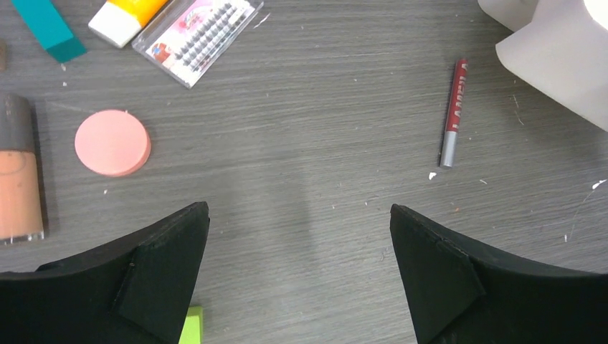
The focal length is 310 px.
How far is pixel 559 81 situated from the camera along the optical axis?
0.896 ft

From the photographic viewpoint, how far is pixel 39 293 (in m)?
0.054

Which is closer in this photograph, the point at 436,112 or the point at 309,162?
the point at 309,162

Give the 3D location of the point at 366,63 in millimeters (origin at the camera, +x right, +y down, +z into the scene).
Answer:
(68, -120, 334)

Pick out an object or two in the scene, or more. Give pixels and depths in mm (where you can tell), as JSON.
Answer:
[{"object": "clear lash palette", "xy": [204, 36]}, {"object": "tan tube", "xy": [18, 186], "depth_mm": 229}, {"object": "pink round compact", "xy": [112, 142], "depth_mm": 255}]

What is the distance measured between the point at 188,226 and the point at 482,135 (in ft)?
1.138

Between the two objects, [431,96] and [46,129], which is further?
[431,96]

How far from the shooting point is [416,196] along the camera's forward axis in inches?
12.78

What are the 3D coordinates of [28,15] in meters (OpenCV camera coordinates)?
(-0.222, -0.128, 0.248)

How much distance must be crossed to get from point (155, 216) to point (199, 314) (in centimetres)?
9.1

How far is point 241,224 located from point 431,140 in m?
0.221

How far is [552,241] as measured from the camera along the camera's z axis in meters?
0.353

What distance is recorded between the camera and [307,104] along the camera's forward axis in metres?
0.313

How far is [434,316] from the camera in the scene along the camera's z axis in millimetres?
100

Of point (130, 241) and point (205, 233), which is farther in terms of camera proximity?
point (205, 233)

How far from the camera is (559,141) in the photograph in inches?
14.80

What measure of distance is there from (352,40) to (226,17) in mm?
133

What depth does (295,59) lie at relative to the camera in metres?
0.317
